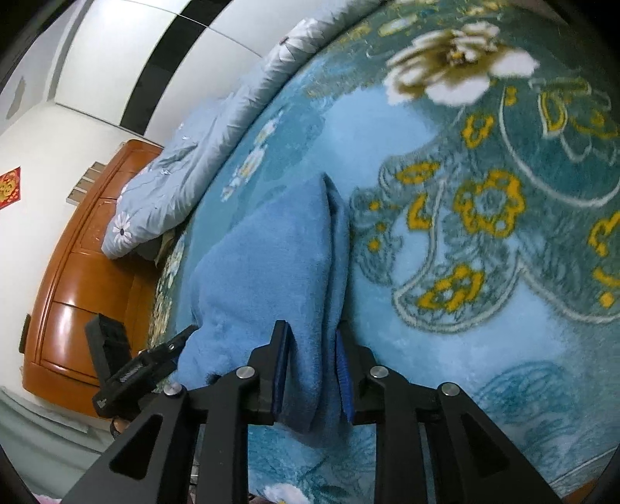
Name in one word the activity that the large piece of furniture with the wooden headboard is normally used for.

Sleeping

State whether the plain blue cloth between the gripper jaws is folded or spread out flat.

The plain blue cloth is folded.

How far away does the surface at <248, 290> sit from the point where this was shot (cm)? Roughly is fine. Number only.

14

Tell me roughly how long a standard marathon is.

About 42 kilometres

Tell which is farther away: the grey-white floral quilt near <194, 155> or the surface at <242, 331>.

grey-white floral quilt near <194, 155>

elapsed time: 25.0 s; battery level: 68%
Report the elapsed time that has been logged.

The elapsed time is 25.0 s.

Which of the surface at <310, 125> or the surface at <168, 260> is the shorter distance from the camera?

surface at <310, 125>

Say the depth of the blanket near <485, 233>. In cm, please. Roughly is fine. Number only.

9

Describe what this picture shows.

Black gripper jaws are at a plain blue cloth on a bed with a blue floral cover, with a pale floral quilt and a wooden headboard behind.

